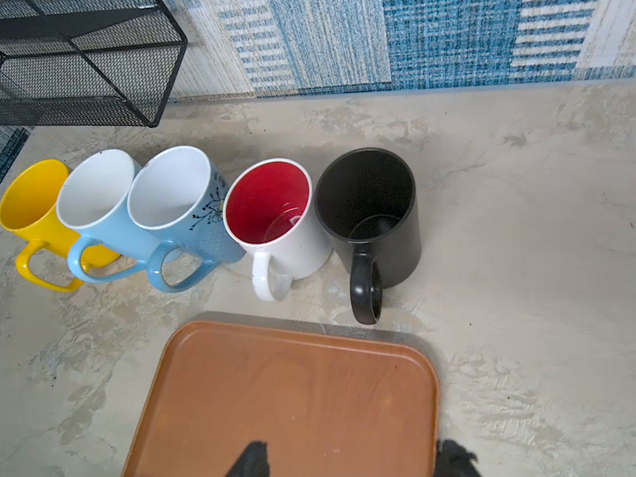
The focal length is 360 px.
Q1. Suppose the black mug leans over sideways onto the pale blue cup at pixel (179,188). Which side of the black mug should be propped, left or right, camera's view?
A1. left

Q2. Is this statement true or false: the black mug is not to the right of the pale blue cup?
A2. false

